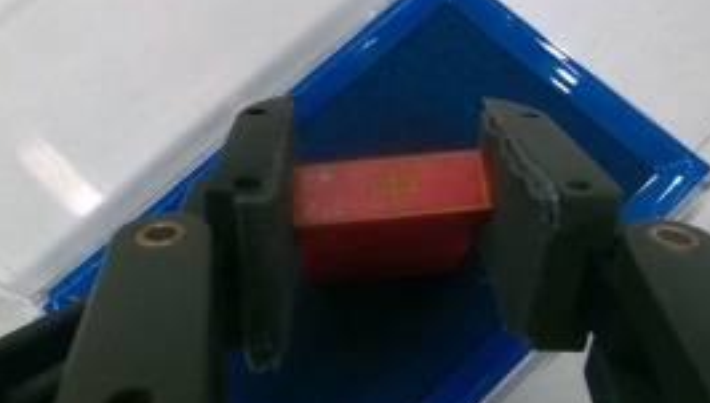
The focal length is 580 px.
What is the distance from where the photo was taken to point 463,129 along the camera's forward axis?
0.139 meters

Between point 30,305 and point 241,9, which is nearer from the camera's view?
point 30,305

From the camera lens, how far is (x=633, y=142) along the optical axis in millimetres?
133

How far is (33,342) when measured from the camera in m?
0.068

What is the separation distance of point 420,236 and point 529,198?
0.072 ft

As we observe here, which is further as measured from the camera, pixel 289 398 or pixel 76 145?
pixel 76 145

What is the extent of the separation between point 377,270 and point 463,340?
0.91 inches

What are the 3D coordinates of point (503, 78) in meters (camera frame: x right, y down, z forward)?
(0.036, -0.030, 0.142)

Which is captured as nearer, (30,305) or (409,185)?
(409,185)

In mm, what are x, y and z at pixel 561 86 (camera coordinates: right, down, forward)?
(50, -28, 139)

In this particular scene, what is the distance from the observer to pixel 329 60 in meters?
0.143

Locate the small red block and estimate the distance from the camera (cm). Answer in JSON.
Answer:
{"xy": [393, 209], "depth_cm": 8.8}

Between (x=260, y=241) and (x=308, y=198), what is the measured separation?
14 millimetres

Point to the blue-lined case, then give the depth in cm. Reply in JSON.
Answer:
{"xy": [636, 156], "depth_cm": 13.2}

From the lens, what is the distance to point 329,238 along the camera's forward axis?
0.308ft

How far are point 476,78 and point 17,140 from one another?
0.130 metres

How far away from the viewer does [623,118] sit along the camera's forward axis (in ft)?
0.440

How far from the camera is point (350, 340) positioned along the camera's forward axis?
0.409 ft

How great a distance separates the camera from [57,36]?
0.176 meters
